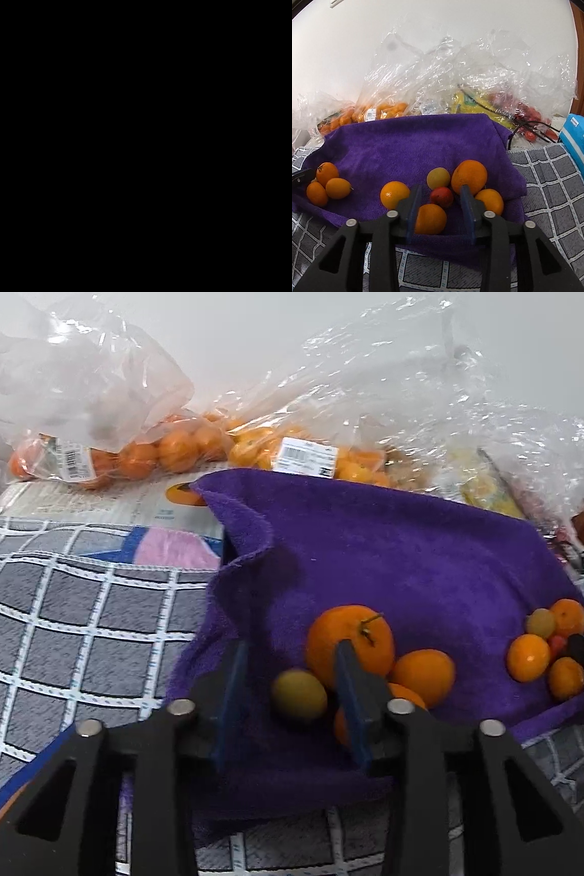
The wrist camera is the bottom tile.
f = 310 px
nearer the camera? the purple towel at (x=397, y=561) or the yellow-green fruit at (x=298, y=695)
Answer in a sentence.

The nearer to the camera, of the purple towel at (x=397, y=561) and the yellow-green fruit at (x=298, y=695), is the yellow-green fruit.

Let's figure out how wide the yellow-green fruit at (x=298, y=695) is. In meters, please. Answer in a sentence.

Side to side, the width of the yellow-green fruit at (x=298, y=695) is about 0.024m.

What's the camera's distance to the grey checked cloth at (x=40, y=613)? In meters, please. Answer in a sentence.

Relative to the camera, the grey checked cloth at (x=40, y=613) sits at a depth of 0.139m.

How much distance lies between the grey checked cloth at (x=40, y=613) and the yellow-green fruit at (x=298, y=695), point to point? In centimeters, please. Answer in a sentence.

Going straight from the grey checked cloth at (x=40, y=613) to the yellow-green fruit at (x=298, y=695) covers 15.4cm.

